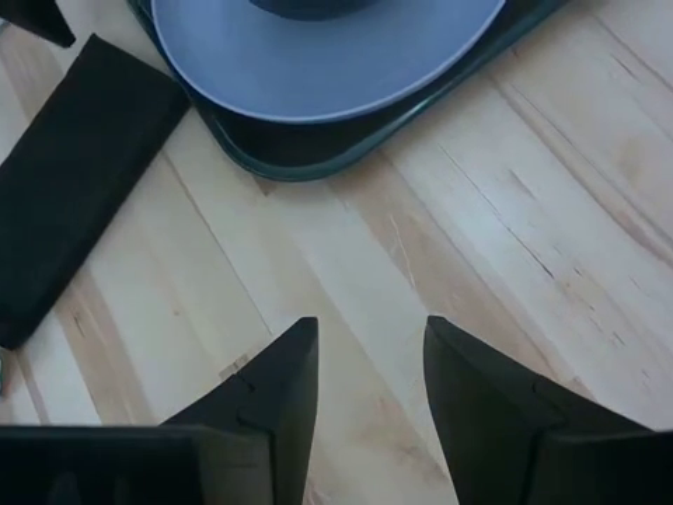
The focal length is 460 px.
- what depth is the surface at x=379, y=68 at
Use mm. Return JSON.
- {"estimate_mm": 289}
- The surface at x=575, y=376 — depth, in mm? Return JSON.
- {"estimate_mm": 241}
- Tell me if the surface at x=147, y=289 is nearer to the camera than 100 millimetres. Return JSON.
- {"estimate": false}
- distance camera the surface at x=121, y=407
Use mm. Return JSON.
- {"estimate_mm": 301}
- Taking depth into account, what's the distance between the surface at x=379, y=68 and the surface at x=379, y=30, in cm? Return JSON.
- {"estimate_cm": 2.9}
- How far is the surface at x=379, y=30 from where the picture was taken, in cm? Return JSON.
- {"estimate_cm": 29.6}
